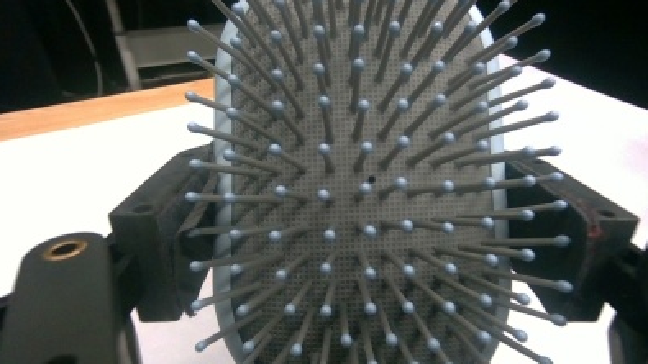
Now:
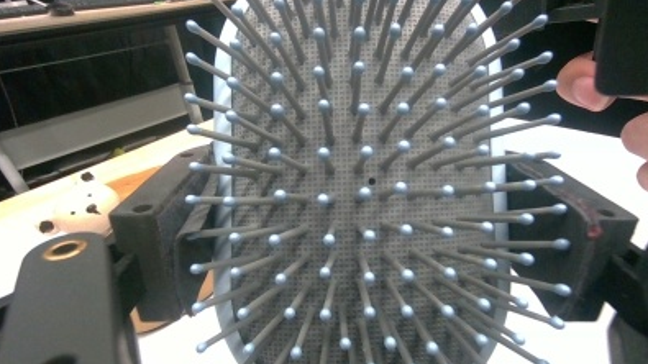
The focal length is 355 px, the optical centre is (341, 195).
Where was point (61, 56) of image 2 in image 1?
out of view
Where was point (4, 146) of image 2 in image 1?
[128, 43]
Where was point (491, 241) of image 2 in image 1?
moved
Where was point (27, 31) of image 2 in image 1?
out of view
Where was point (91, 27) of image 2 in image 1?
out of view
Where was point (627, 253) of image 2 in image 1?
on the gripper
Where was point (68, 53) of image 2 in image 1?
out of view
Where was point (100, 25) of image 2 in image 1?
out of view
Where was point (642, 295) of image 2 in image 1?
on the gripper
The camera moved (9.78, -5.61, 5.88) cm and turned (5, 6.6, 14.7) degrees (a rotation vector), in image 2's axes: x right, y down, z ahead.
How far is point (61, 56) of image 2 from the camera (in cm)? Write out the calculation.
In image 1: out of view, so can't triangulate
Depth by eye ~ 140.2 cm
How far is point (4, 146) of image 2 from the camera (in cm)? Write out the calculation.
In image 1: (128, 43)
Lens distortion: small
With the camera's turn undone = (128, 43) rotated by (-5, -6.6, -14.7) degrees = (45, 134)
Shift in x = 45 - 4 = 41 px
Pixels from centre = 45 - 341 = -296 px
Depth = (focal length * move right - pixels from centre * move ahead) / shift = (355 * 9.78 - (-296) * 5.88) / 41 = (3471.9 - (-1740.48)) / 41 = 5212.38 / 41 = 127.1 cm
